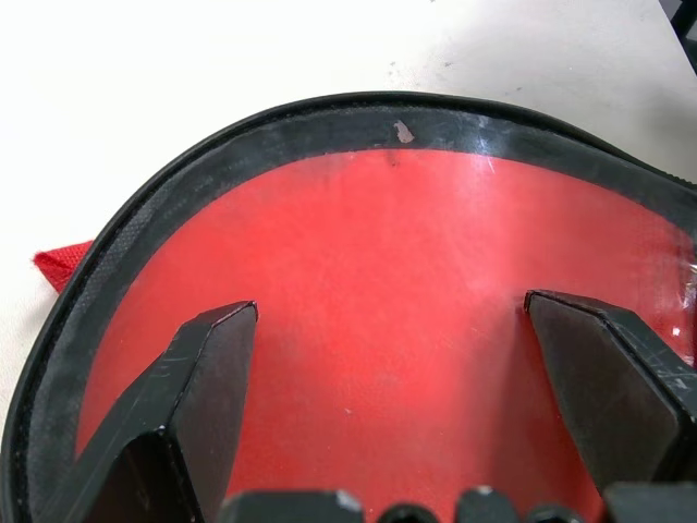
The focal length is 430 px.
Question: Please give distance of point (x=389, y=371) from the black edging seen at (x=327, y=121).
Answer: 8.0 cm.

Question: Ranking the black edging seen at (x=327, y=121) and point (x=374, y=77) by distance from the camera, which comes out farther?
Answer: Point (x=374, y=77).

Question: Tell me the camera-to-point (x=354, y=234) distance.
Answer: 11.9 cm.

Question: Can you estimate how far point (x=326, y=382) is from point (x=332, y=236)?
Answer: 3.9 cm.

